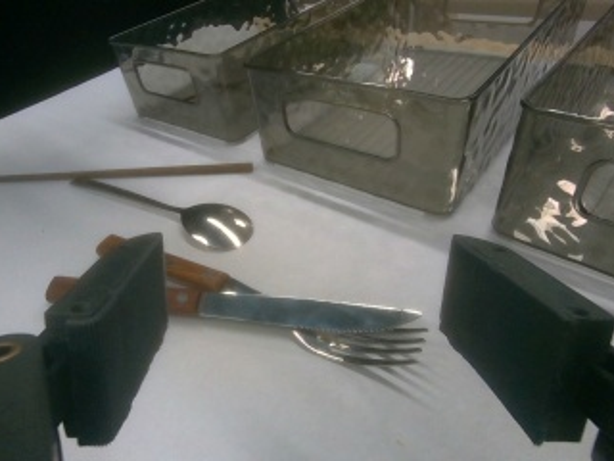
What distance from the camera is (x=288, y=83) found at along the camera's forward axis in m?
0.26

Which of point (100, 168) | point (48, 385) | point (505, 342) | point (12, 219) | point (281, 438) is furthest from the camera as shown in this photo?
point (100, 168)

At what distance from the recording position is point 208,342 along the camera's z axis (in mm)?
207

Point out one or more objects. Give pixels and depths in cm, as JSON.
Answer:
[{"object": "knife", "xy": [283, 310], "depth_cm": 20.6}, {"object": "spoon", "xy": [187, 218], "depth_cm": 28.1}]

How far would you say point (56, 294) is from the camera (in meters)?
0.22

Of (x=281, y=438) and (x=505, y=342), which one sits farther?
(x=281, y=438)

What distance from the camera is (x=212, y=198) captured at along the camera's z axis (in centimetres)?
29.8

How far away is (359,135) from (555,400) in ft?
0.93

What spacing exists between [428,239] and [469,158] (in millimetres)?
50

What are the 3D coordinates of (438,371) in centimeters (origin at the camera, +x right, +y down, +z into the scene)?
(5.7, 6.2, 18.8)

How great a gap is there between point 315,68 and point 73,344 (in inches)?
12.97

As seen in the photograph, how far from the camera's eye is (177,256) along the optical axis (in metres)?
0.26

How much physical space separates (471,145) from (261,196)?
0.14 metres

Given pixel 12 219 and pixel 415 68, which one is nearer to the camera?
pixel 12 219

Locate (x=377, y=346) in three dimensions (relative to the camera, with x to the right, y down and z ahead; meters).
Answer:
(0.032, 0.054, 0.197)

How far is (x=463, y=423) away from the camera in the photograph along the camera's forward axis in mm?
171

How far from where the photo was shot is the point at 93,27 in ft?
2.96

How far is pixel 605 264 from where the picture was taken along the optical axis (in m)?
0.21
